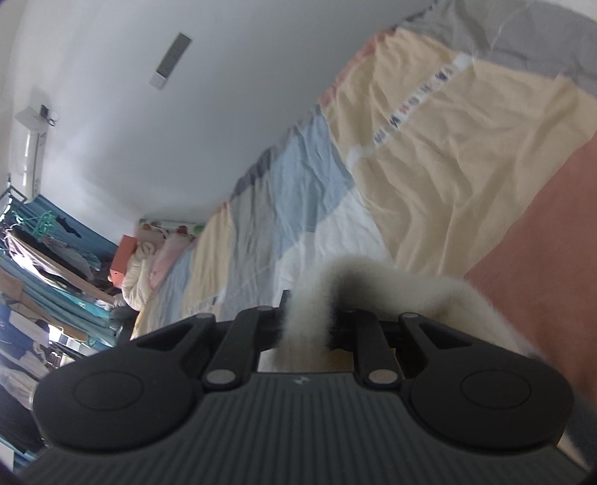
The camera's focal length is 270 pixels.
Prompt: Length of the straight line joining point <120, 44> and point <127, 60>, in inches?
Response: ~4.7 inches

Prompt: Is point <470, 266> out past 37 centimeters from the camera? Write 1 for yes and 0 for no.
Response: 0

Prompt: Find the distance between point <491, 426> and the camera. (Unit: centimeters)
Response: ~3.4 centimeters

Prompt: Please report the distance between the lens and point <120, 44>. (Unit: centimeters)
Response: ~103.9 centimeters

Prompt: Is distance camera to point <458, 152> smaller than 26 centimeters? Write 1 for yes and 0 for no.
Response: 1

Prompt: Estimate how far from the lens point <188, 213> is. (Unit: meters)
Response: ~1.900 meters

